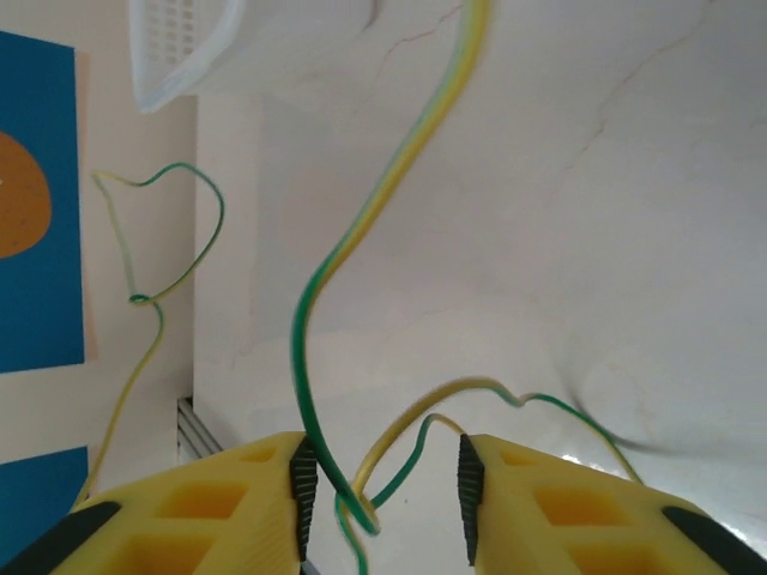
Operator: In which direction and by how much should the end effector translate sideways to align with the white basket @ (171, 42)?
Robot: Left: 190 mm
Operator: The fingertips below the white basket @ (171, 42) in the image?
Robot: Yes
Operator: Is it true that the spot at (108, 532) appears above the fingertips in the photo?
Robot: No
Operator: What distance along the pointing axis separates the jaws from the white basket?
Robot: About 396 mm
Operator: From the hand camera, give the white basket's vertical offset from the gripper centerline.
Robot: Up: 81 mm
